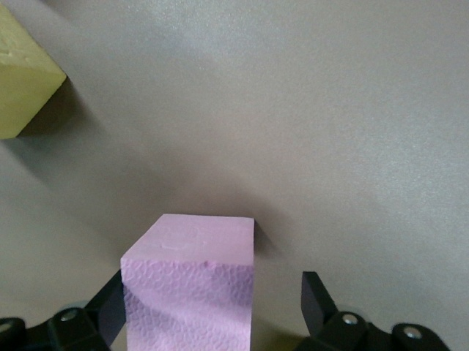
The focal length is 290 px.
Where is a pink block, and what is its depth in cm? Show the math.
Position in the image: (187, 270)
Opposite edges: (123, 282), (252, 282)
Size in pixels = 252 - 123 = 129 px
True size ~ 5.7 cm
Distance = focal length * true size / size in pixels = 290 * 5.7 / 129 = 12.8 cm
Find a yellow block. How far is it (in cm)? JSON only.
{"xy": [31, 77], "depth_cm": 15.3}
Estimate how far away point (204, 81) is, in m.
0.17
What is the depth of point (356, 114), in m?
0.16
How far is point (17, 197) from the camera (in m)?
0.20
